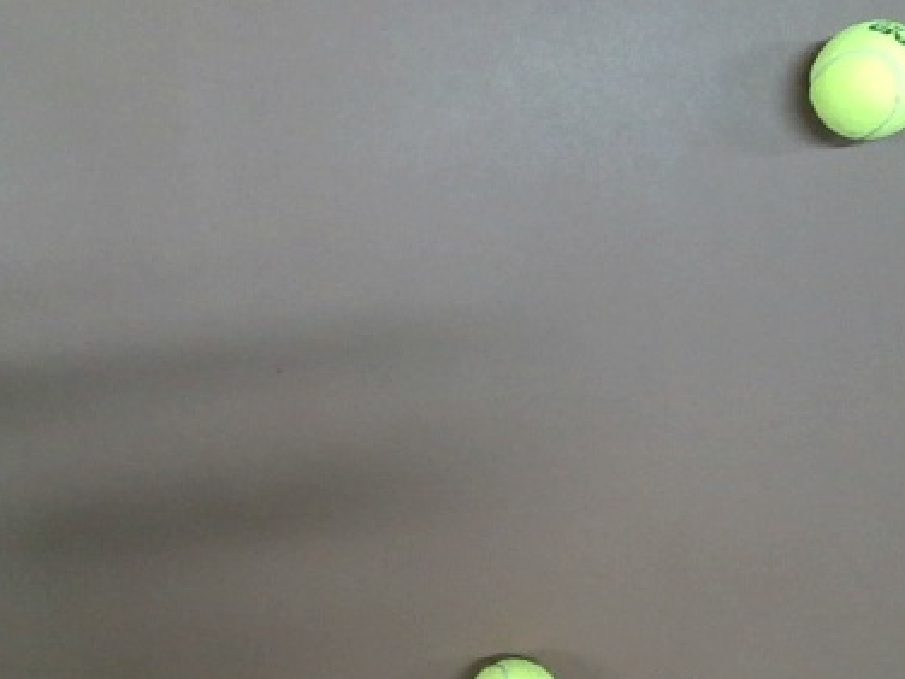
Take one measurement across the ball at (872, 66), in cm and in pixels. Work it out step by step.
Physical span ≈ 6.5 cm
Opposite edges: (872, 20), (872, 138)
Apparent span = 138 - 20 = 118 px
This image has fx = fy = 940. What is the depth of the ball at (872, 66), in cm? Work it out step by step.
Distance = focal length × physical span / apparent span = 940 × 6.5 / 118 = 51.8 cm
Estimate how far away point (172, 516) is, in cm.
63.3
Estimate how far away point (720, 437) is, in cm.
61.6
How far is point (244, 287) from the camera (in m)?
0.602
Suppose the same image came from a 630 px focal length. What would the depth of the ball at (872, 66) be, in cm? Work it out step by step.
Distance = focal length × physical span / apparent span = 630 × 6.5 / 118 = 34.7 cm
